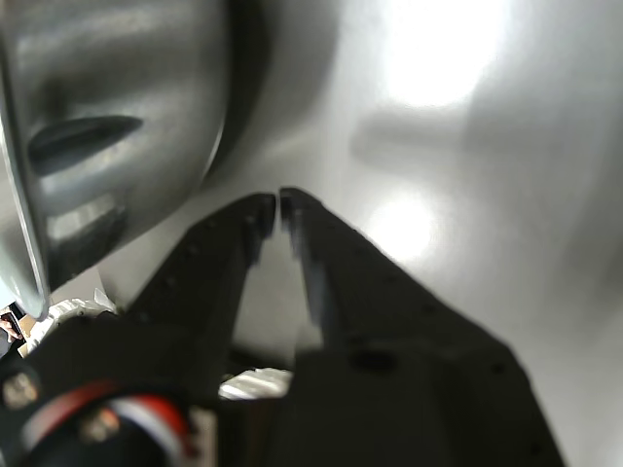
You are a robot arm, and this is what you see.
the spot at pixel (611, 225) depth (from camera) (cm):
10
the spot at pixel (471, 27) distance from viewpoint (cm):
10
distance camera to the spot at pixel (382, 58) (cm):
12
the spot at pixel (453, 53) depth value (cm):
11
the spot at pixel (67, 74) vs the spot at pixel (569, 300) nearer camera:
spot at pixel (67, 74)
the spot at pixel (533, 319) depth (cm):
13
the spot at pixel (569, 300) to the spot at pixel (67, 74) straight line (cm):
17
d(the spot at pixel (533, 319), the spot at pixel (471, 27)) (cm):
10
